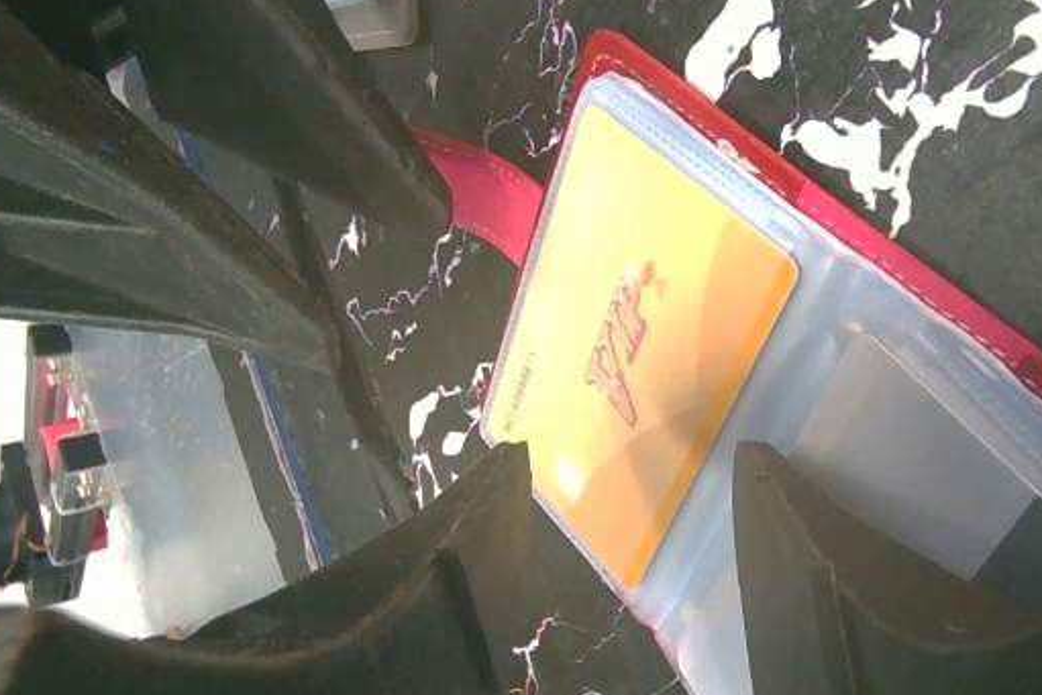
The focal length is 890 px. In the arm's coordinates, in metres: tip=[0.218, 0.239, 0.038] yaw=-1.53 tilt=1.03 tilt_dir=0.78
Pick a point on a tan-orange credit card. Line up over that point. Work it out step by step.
Tan-orange credit card: at (661, 284)
Spot straight below the gripper: (696, 439)
Gap right in the image ≈ -0.008 m
Gap up in the image ≈ 0.028 m
Image right, in the arm's axes = (cos(yaw), sin(yaw)) = (cos(-1.53), sin(-1.53)) = (0.041, -0.999)
Image up, in the arm's axes = (-sin(yaw), cos(yaw)) = (0.999, 0.041)
Move = gap right × image right + gap up × image up = -0.008 × (0.041, -0.999) + 0.028 × (0.999, 0.041) = (0.028, 0.009) m
Target = tip + move = (0.218, 0.239) + (0.028, 0.009) = (0.246, 0.248) m
Length of the move = √(0.028² + 0.009²) = 0.029 m
Already lined up (within 0.02 m)? 0.029 ≥ 0.02, so no
